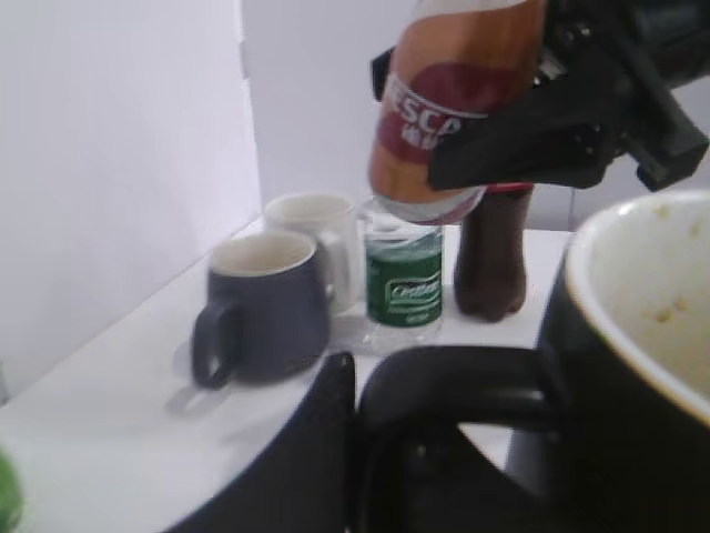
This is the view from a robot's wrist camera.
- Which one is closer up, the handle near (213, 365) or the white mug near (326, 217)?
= handle
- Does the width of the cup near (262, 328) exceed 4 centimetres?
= Yes.
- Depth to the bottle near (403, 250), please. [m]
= 0.381
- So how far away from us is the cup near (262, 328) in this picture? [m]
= 0.372
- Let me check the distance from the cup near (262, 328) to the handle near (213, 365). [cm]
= 4.0
